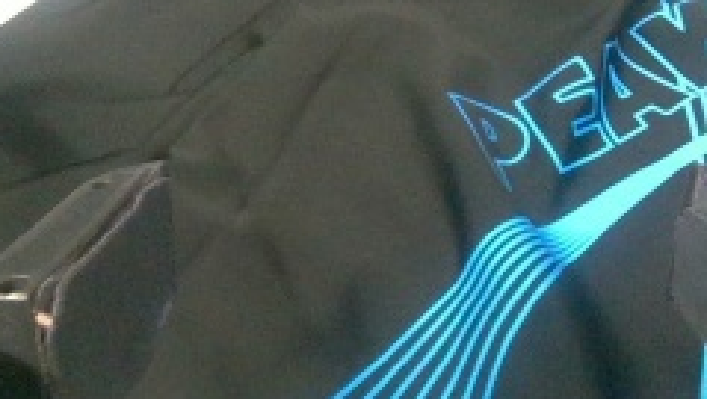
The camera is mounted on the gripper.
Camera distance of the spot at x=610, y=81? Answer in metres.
0.239
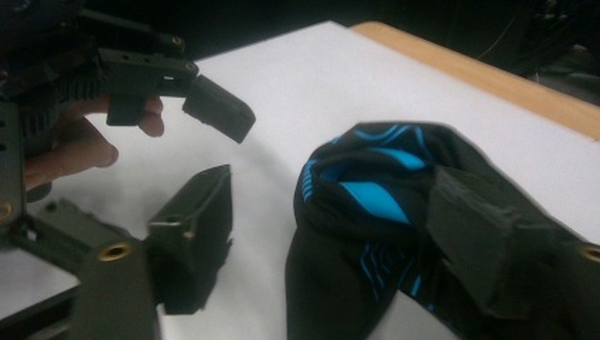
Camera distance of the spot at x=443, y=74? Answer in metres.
0.371
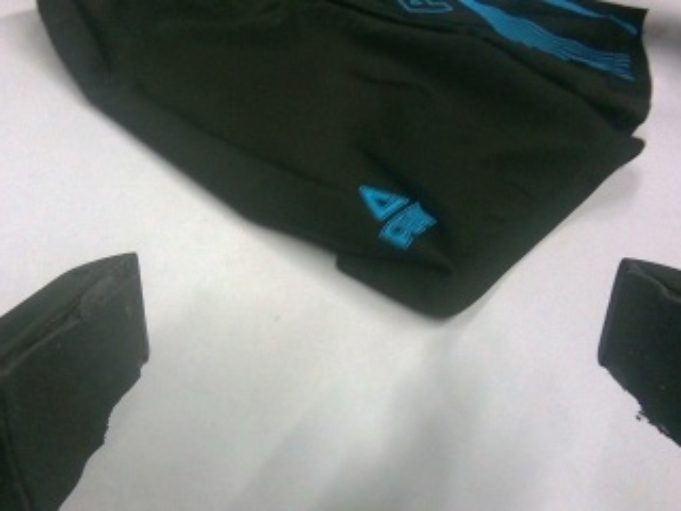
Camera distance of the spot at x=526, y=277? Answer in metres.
0.195
